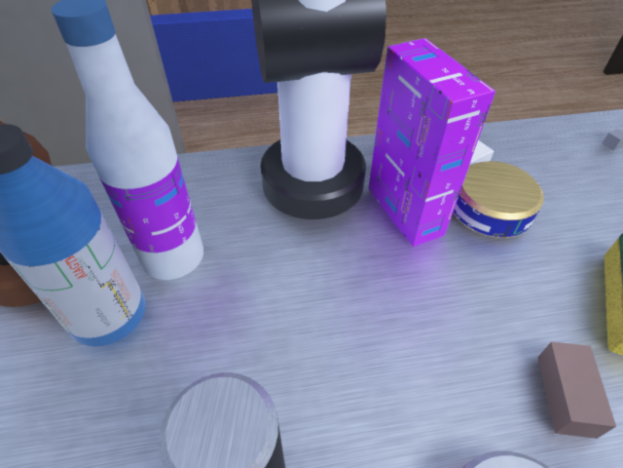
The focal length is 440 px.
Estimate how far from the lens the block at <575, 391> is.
0.315 meters
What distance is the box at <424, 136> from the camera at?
0.359 meters
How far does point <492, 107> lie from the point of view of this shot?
2.077 meters
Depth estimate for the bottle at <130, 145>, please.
0.302 meters
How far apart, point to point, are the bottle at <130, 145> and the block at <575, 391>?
0.357 meters
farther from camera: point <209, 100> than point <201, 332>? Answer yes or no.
yes
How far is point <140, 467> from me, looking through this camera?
0.307 meters
